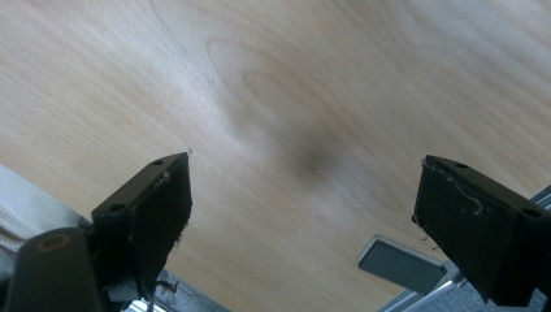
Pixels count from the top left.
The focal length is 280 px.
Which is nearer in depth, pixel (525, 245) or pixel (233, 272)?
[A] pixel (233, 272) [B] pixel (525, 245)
[B] pixel (525, 245)
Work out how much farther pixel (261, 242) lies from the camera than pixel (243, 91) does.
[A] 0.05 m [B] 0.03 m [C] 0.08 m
[B] 0.03 m
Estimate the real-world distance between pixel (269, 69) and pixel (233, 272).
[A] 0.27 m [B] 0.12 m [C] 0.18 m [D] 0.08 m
[B] 0.12 m
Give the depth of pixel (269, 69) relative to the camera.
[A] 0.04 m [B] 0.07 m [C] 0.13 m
[C] 0.13 m
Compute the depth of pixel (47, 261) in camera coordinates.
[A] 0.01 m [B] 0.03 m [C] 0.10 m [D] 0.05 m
[D] 0.05 m
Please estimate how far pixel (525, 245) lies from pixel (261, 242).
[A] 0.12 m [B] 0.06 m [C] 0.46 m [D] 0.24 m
[A] 0.12 m
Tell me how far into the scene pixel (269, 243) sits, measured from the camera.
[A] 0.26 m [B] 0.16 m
[B] 0.16 m
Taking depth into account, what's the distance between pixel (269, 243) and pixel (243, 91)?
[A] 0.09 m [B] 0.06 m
[A] 0.09 m
